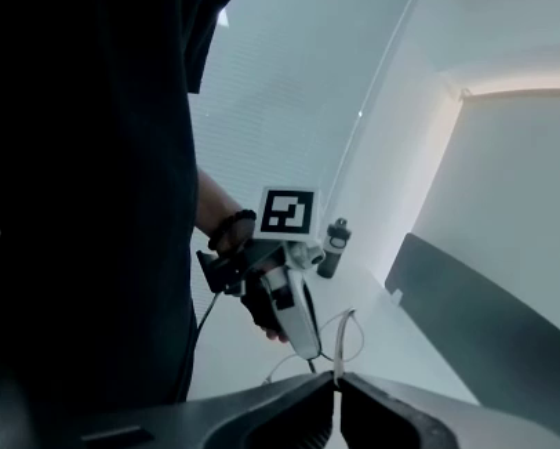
The spot at pixel x=502, y=151 and the spot at pixel x=504, y=261: which is further from the camera?
A. the spot at pixel x=502, y=151
B. the spot at pixel x=504, y=261
A
What is the depth value of the spot at pixel x=530, y=232?
A. 4.3 centimetres
B. 33.0 centimetres
C. 8.4 centimetres
D. 16.7 centimetres
B
Distance to the spot at pixel x=330, y=296 exceeds distance to the spot at pixel x=290, y=259 by how much?
A. 38.8 centimetres
B. 69.3 centimetres
C. 123.6 centimetres
A
Give the depth of the spot at pixel x=411, y=223 relative to the camera.
A. 90.0 centimetres
B. 164.8 centimetres
C. 302.0 centimetres
D. 49.1 centimetres
A
Depth to the spot at pixel x=367, y=299, please.
A. 29.5 centimetres
B. 63.2 centimetres
C. 6.4 centimetres
D. 13.8 centimetres
B
Distance of the spot at pixel x=367, y=299 relative to the spot at pixel x=290, y=259?
A. 54.5 centimetres
B. 26.2 centimetres
C. 113.7 centimetres
D. 12.5 centimetres
A
Any idea how far the spot at pixel x=502, y=151 is from the spot at pixel x=504, y=261?
A. 193.6 centimetres
B. 42.4 centimetres
C. 90.6 centimetres
B
